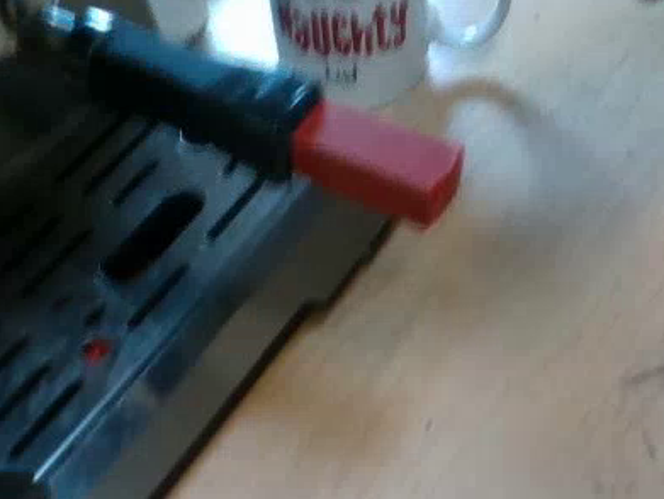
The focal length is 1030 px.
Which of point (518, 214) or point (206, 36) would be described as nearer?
point (518, 214)

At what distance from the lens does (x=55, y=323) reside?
0.384 metres

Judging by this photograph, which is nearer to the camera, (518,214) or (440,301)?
(440,301)

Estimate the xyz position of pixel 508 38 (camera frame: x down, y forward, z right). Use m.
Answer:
(-0.116, 0.572, 0.097)

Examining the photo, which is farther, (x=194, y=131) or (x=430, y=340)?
(x=430, y=340)

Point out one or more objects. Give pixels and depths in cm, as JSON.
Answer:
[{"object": "bare table", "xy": [564, 350], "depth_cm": 42.3}, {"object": "slotted drip tray", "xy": [21, 367], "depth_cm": 37.2}, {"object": "holder", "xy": [72, 24], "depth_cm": 32.7}]

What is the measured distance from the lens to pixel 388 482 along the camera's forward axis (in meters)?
0.388

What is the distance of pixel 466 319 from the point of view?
0.439 meters

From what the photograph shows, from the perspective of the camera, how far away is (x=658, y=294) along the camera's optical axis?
0.438 meters

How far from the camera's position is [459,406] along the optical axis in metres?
0.408

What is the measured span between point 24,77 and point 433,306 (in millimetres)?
196

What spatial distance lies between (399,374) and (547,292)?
0.252 ft

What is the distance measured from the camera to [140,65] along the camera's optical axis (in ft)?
1.022

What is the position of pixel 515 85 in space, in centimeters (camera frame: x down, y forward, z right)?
(-8.6, 54.3, 9.6)

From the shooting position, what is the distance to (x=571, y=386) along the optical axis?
41.0cm

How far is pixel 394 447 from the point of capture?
0.398 meters

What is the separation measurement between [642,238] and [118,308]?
0.766 ft

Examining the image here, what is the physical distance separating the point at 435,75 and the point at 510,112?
0.050 meters
